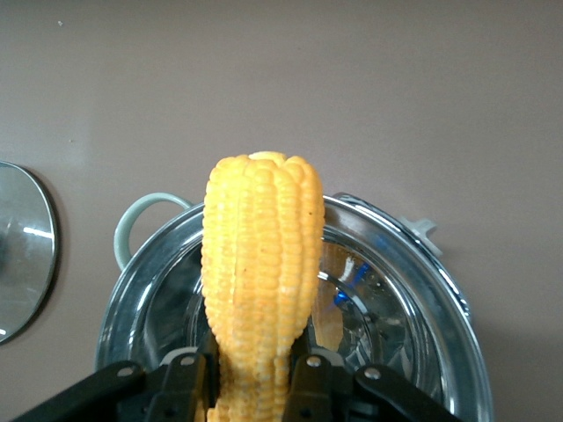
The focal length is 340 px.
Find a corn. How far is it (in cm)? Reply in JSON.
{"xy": [265, 202], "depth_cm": 12.6}
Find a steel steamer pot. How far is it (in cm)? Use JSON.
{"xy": [405, 311], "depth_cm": 20.4}
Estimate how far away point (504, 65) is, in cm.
30.8
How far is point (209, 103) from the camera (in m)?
0.381
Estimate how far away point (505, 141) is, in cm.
30.1
